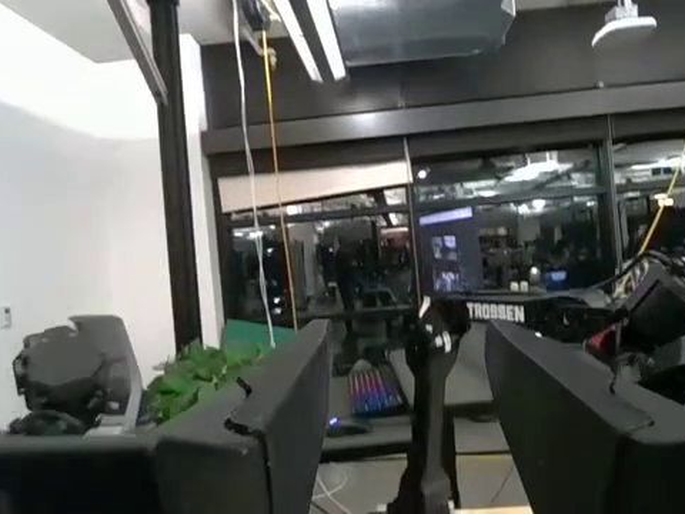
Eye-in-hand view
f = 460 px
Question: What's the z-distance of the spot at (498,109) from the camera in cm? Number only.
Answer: 361

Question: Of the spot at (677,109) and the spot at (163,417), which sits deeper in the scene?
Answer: spot at (677,109)

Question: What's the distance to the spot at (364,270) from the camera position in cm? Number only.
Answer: 404

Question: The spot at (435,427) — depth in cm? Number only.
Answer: 72

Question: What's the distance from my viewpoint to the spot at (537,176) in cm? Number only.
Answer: 372

